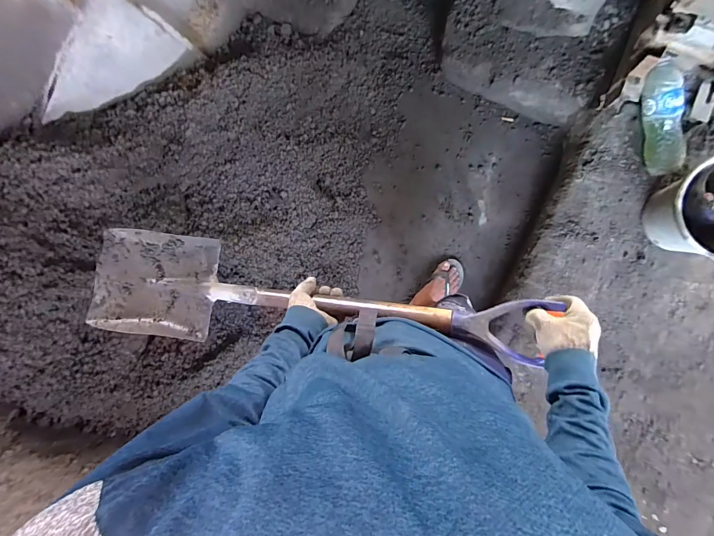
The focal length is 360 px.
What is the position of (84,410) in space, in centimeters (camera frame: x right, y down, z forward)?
(-75.4, 39.4, 100.5)

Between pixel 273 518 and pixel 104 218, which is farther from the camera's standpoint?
pixel 104 218

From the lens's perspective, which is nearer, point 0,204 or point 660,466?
point 0,204

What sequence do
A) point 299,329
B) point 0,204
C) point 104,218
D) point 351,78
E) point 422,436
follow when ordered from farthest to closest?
1. point 351,78
2. point 104,218
3. point 0,204
4. point 299,329
5. point 422,436

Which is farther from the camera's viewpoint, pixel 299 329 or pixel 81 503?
pixel 299 329

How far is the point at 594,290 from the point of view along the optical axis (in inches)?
41.55

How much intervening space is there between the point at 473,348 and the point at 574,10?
108.9 centimetres

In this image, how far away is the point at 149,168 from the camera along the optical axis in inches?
39.82

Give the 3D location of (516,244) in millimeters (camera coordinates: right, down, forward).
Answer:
(560, -84, 1275)

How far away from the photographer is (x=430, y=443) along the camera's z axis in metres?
0.245

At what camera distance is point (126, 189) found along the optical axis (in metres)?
0.974

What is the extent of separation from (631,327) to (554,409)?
0.755m

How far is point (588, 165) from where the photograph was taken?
3.463ft

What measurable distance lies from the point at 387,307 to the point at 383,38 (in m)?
1.104

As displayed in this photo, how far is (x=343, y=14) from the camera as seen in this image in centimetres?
125.1

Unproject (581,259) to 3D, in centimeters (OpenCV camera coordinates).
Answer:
(65.4, -2.5, 105.5)

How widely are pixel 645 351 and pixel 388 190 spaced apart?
94.0 centimetres

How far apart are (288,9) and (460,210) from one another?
3.008 feet

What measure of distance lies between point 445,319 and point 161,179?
2.935 feet

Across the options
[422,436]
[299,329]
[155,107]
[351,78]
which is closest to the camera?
[422,436]

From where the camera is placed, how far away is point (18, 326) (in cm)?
81.5

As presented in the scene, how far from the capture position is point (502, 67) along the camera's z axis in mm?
1165

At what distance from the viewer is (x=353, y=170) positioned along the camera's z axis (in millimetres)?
1325
